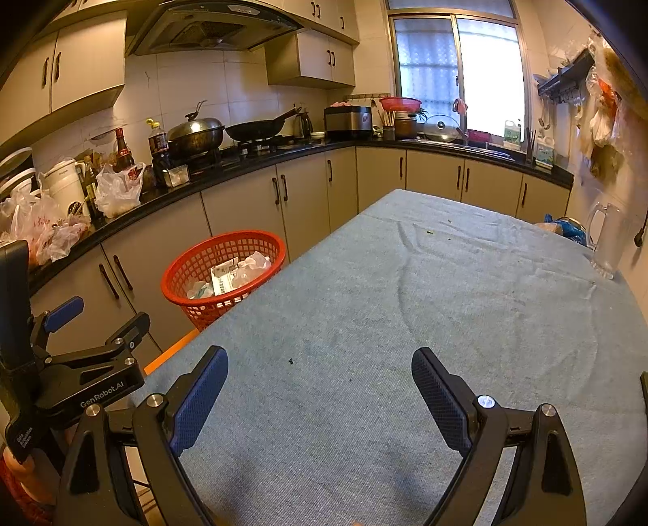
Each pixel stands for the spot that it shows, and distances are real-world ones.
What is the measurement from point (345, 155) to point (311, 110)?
30.03 inches

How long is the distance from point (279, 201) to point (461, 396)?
1.12 m

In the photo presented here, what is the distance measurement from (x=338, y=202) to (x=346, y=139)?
0.46 metres

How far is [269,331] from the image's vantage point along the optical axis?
0.24 m

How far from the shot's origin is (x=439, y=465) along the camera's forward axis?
0.404ft

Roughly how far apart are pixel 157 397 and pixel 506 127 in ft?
7.14

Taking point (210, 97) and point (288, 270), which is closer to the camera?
point (288, 270)

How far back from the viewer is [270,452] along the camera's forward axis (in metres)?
0.14

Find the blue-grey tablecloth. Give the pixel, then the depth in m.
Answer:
(446, 307), 0.254 m

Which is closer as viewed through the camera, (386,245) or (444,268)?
(444,268)

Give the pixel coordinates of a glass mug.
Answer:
(606, 243)

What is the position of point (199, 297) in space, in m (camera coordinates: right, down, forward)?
(-0.183, 0.028, 0.348)

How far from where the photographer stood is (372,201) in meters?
1.65

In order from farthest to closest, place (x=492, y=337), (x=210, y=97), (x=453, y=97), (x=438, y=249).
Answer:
(x=453, y=97) > (x=210, y=97) > (x=438, y=249) > (x=492, y=337)

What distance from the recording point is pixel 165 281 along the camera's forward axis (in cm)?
33.2

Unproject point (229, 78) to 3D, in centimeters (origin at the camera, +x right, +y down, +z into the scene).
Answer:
(-55.0, -123.7, 108.1)

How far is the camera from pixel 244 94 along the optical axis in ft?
4.00

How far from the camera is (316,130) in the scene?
5.643 feet

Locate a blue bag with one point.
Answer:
(567,229)

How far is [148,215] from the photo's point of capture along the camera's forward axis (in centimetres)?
62.0
